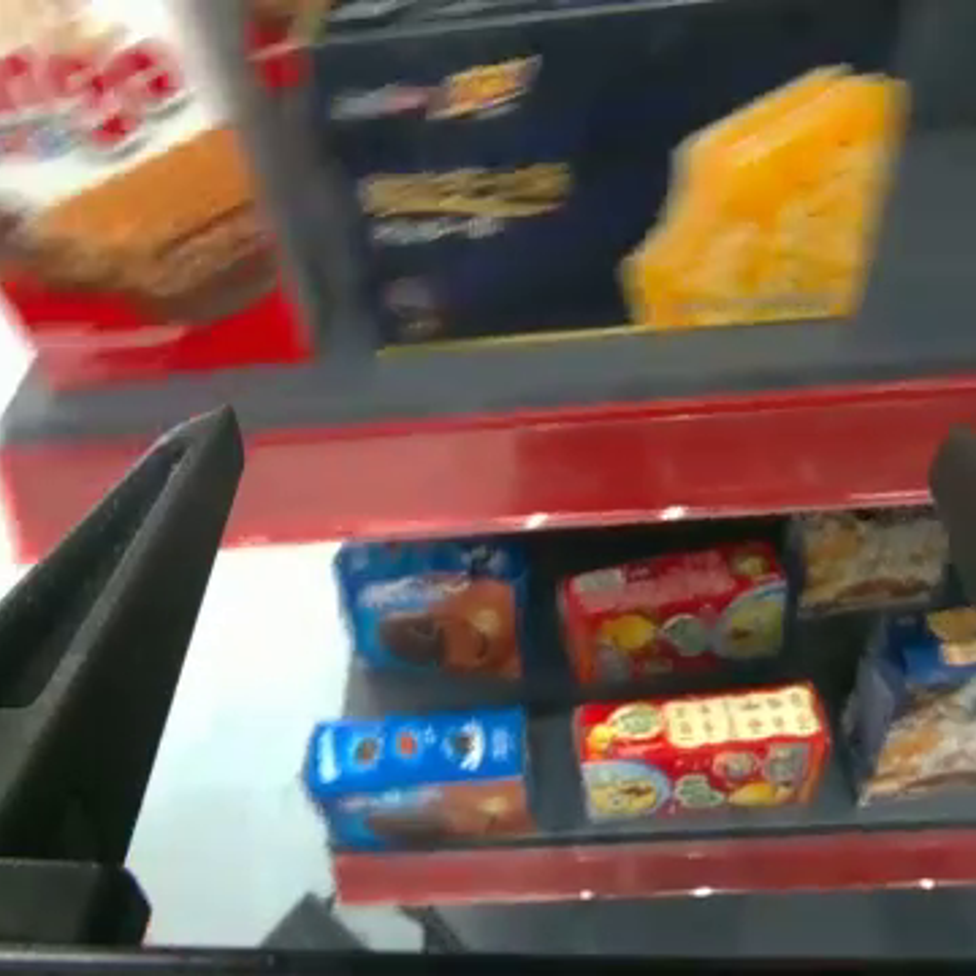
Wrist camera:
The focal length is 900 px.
**Question:** is the red wafer box @ x=681, y=755 thinner than 17 centimeters across
**Answer:** Yes.

